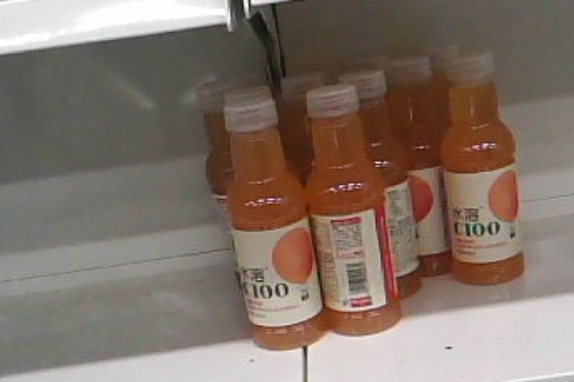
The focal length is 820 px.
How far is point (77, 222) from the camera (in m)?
0.87
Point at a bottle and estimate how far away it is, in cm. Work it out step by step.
Position in the image: (478, 144)
Edges: (468, 56), (491, 282)
Apparent size = √((491 - 468)² + (282 - 56)²) = 227 px
Real size ≈ 19.4 cm
Depth = focal length × real size / apparent size = 820 × 19.4 / 227 = 70.1 cm
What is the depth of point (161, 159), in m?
0.85
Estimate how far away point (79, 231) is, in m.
0.87
